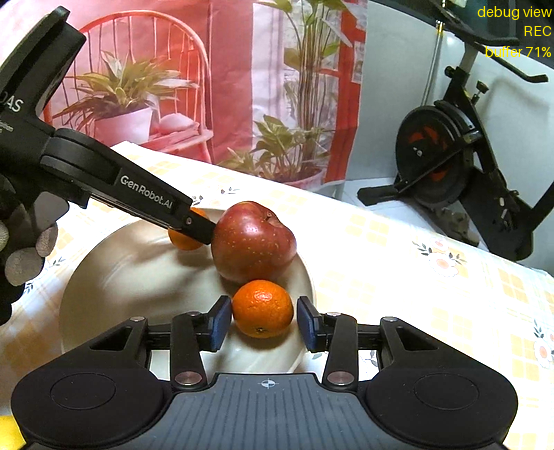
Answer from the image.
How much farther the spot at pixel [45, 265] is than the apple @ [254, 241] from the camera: 0.047 meters.
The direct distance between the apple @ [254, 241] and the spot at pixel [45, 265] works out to 0.251 meters.
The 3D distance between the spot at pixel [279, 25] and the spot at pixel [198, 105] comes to 0.306 meters.
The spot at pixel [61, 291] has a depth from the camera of 0.194 meters.
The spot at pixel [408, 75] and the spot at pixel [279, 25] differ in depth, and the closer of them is the spot at pixel [279, 25].
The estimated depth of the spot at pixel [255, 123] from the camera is 0.655 meters.
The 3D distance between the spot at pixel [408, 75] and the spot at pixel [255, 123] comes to 0.975 meters.
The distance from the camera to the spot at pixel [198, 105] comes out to 0.555 meters.
